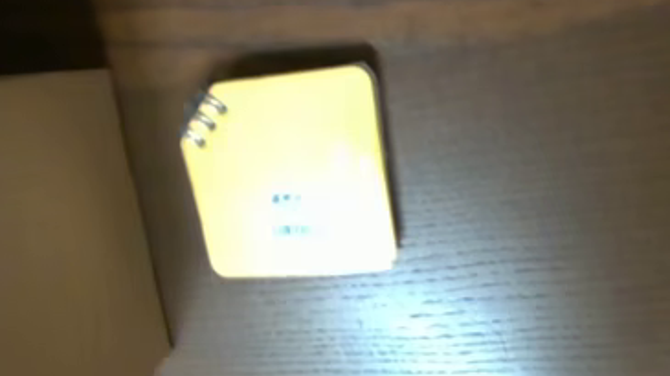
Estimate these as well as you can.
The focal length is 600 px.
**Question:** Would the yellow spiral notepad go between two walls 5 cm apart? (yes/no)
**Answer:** No.

